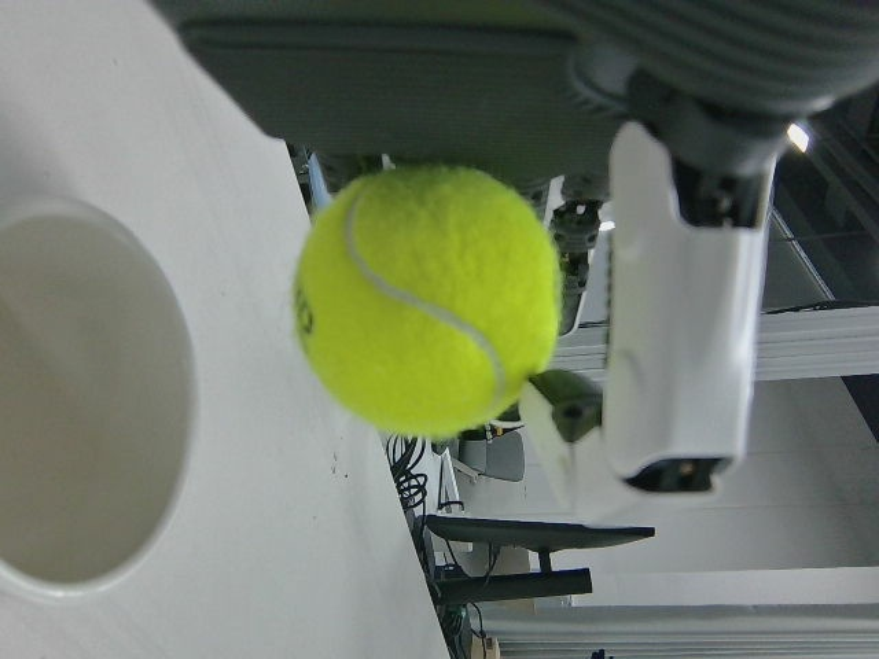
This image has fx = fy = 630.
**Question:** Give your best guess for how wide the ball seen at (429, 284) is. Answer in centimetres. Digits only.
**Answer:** 4.8

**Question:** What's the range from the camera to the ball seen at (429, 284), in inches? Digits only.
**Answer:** 4.1

